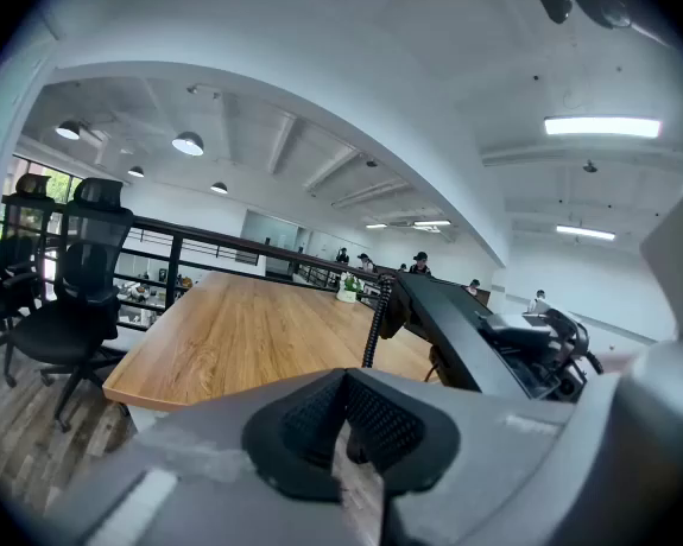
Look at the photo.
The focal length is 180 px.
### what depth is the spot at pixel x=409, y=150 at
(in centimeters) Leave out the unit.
166.2

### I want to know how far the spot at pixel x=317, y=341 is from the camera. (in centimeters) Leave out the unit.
54.5

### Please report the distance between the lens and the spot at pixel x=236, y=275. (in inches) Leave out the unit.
42.1

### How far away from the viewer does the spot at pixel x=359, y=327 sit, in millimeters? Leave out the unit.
793

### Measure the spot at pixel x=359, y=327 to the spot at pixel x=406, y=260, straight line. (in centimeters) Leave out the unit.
592.5

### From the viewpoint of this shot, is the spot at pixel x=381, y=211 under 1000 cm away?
yes

